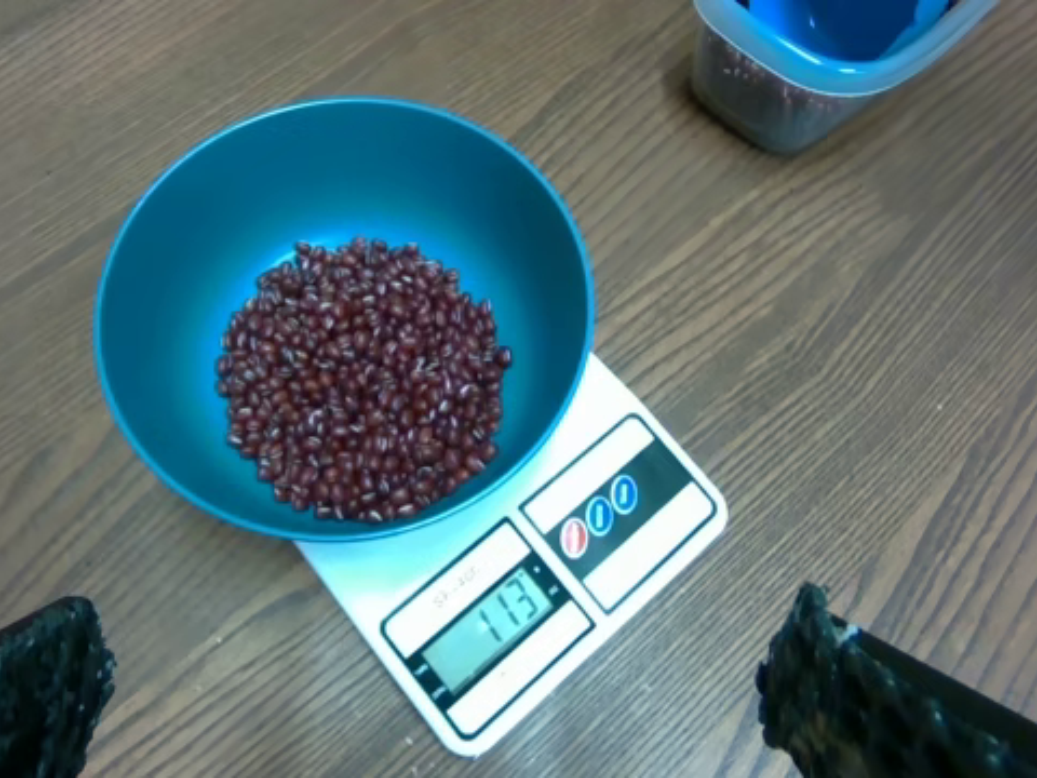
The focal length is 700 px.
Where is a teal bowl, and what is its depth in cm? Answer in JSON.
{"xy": [329, 171], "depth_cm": 28.7}
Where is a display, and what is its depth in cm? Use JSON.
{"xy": [497, 619], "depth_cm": 27.6}
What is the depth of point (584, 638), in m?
0.277
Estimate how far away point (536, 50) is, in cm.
41.5
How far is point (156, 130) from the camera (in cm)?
39.0
